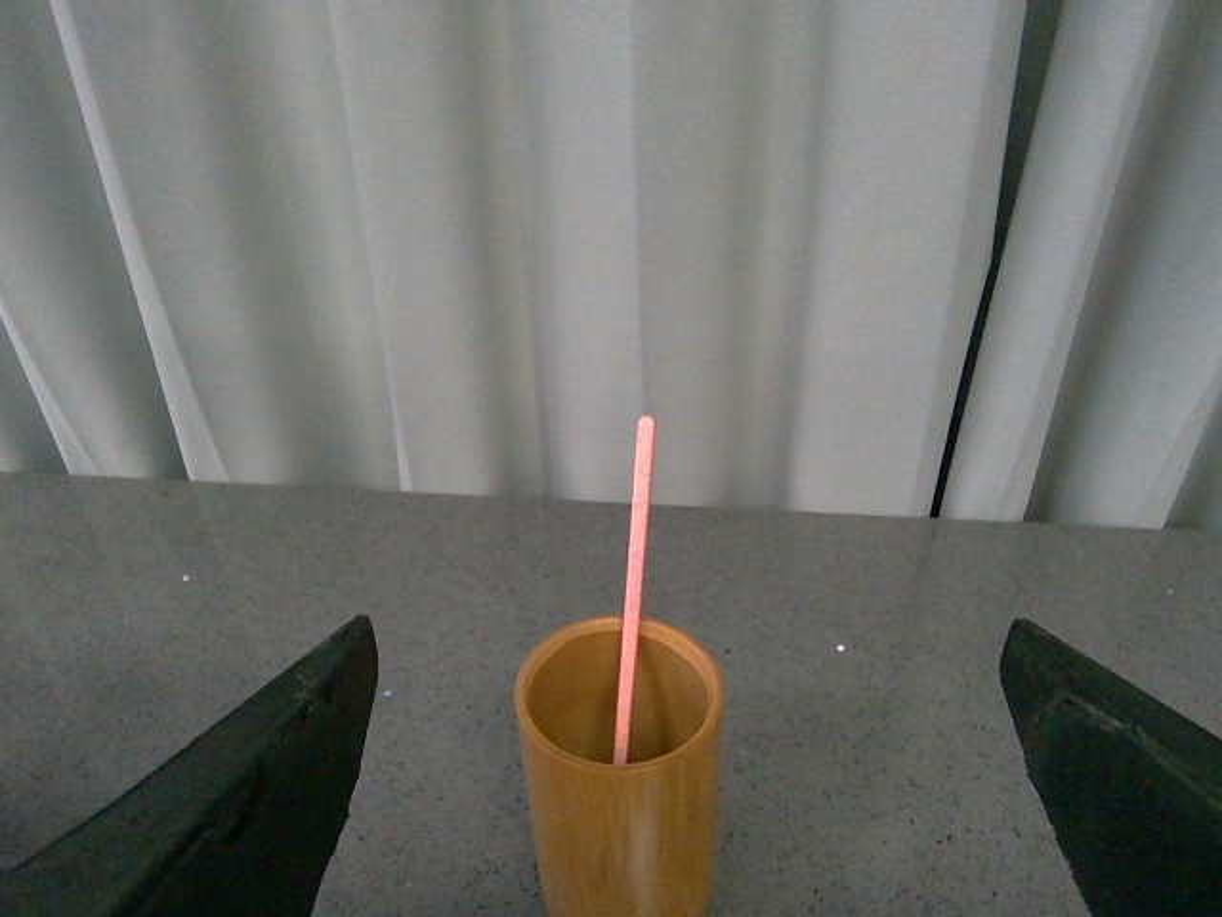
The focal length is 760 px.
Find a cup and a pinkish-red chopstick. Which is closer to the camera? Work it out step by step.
Cup: pixel (625, 831), depth ≈ 27.3 cm
Pinkish-red chopstick: pixel (625, 660), depth ≈ 31.2 cm
Comparison: 27.3 < 31.2
Closer: cup
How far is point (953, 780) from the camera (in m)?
0.41
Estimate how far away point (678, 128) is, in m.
0.49
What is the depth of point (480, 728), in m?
0.44
